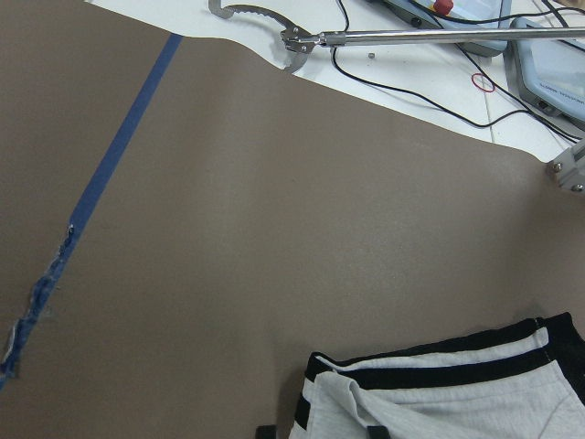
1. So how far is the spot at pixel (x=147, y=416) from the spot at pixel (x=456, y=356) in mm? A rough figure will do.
~190 mm
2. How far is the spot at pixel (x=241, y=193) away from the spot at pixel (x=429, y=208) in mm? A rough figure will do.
~151 mm
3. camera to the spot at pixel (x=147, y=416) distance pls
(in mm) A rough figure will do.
~209 mm
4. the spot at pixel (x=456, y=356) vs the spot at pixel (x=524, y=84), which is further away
the spot at pixel (x=524, y=84)
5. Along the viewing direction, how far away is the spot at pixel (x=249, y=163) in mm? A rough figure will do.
~311 mm
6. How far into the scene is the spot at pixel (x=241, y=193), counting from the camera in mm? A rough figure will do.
~295 mm
